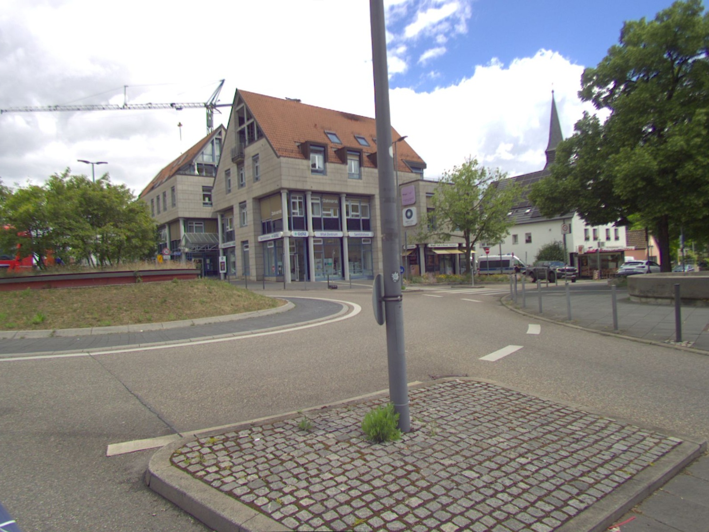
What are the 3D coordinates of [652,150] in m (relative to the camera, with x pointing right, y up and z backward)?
(12.16, 4.60, -19.11)

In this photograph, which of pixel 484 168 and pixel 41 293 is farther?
pixel 484 168

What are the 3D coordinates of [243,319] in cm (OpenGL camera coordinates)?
(-303, -142, -1186)

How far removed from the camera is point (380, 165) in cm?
359

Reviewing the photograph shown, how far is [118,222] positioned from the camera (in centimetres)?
1512

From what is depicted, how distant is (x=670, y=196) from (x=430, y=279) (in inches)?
634

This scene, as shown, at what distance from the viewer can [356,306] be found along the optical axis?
1631 centimetres

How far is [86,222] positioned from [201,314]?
6.36 metres

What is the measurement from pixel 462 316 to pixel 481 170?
81.7ft

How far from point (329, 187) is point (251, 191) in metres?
6.59

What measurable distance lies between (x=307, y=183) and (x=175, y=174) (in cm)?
2427

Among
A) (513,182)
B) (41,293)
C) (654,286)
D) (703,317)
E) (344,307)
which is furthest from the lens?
(513,182)

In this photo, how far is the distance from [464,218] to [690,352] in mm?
29524

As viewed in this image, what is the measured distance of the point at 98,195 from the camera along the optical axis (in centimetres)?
1475

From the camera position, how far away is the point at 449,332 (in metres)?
9.85

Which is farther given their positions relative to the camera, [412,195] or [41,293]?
[412,195]

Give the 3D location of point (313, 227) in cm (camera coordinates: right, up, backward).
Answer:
(-337, 306, -3565)

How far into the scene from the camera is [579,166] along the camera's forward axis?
21578 millimetres

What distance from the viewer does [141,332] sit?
9.86m

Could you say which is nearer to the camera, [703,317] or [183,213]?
[703,317]

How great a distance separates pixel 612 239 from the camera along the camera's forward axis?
49620mm

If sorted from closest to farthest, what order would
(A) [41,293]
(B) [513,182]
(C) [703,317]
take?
(C) [703,317] < (A) [41,293] < (B) [513,182]

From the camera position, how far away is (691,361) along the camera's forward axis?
6711 mm
